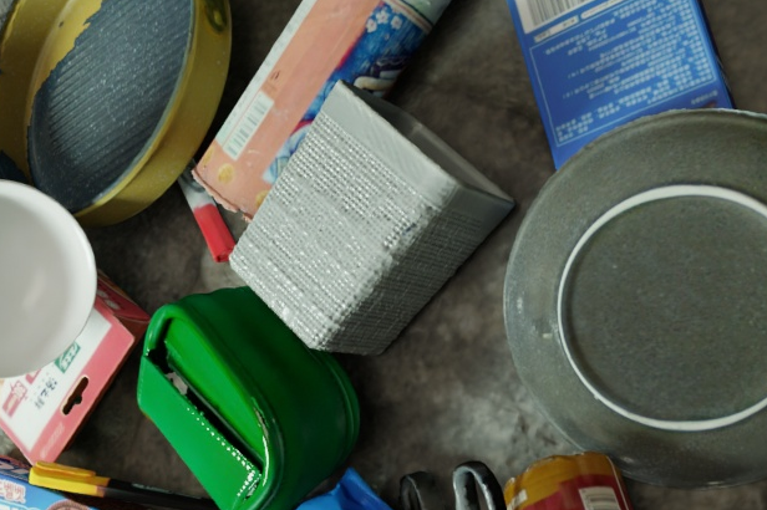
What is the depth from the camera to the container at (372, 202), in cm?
60.4
